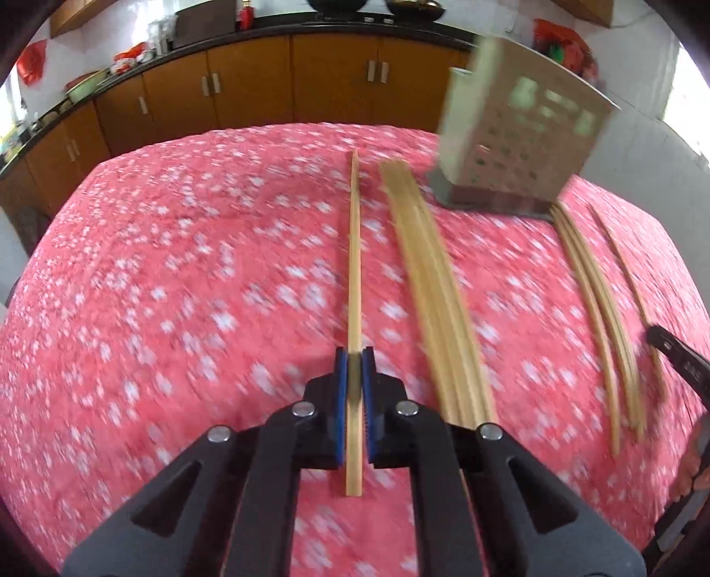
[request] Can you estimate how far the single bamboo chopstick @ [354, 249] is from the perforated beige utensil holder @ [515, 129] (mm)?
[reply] Close to 142 mm.
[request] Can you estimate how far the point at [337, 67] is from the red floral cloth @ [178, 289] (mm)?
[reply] Close to 1217 mm.
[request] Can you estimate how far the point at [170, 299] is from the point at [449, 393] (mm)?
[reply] Close to 165 mm.
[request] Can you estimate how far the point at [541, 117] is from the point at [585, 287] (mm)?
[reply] Close to 136 mm.
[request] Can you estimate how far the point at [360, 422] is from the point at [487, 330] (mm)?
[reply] Close to 88 mm.
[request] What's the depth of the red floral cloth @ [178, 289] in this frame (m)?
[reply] Roughly 0.14 m from the viewpoint.
